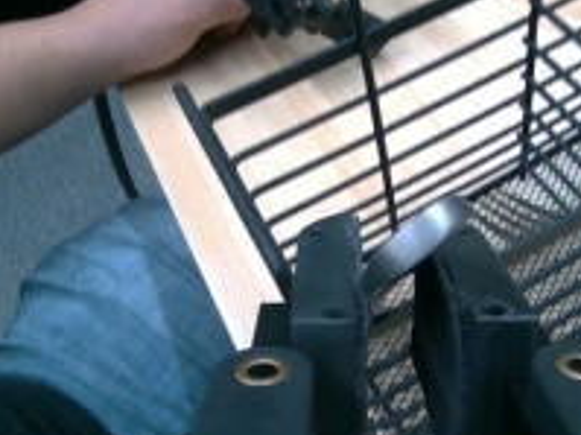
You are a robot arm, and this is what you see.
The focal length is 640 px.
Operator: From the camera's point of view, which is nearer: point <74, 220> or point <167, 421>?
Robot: point <167, 421>
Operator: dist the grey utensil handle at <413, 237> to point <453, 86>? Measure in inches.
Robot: about 10.5 in
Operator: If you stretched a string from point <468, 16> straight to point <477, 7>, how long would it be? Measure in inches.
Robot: about 0.3 in
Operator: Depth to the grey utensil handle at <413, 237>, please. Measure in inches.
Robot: about 3.6 in
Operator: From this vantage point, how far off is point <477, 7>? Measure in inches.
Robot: about 14.6 in
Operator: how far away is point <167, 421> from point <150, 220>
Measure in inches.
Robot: about 5.6 in
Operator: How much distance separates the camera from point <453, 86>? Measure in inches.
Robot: about 13.3 in
